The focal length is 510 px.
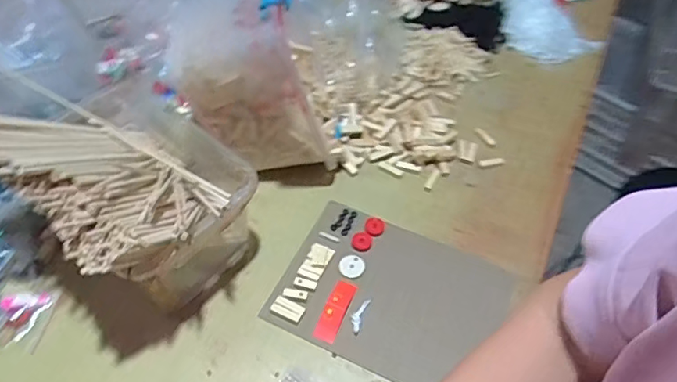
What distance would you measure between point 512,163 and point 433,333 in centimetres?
31.3

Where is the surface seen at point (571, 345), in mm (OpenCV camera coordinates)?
(164, 109, 362)

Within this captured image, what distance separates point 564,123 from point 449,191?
0.229 meters

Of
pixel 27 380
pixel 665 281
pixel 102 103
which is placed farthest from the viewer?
pixel 102 103

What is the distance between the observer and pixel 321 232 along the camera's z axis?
2.450 feet

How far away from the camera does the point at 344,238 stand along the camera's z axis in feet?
2.432

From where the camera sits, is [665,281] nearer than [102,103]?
Yes

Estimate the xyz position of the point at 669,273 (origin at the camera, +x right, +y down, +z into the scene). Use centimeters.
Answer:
(17.5, 4.3, 27.1)

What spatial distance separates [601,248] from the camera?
1.175ft

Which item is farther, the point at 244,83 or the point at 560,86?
the point at 560,86

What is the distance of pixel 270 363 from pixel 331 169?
0.972 feet

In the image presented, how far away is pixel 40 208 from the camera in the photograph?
51.4 centimetres

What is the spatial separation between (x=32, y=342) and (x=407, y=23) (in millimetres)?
791

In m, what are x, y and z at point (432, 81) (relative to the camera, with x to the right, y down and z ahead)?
(0.167, -0.193, 0.911)

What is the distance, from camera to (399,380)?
0.625m

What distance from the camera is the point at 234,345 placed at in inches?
25.58

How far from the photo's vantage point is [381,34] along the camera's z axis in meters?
0.905

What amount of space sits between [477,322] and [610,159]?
46.76 inches

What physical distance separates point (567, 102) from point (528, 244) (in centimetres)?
27.4

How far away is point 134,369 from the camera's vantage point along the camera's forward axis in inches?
24.58

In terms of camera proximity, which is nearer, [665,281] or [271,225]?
[665,281]

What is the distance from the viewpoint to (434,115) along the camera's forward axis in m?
0.859

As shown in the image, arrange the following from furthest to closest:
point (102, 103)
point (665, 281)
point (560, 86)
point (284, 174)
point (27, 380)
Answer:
point (560, 86) > point (284, 174) > point (102, 103) > point (27, 380) > point (665, 281)
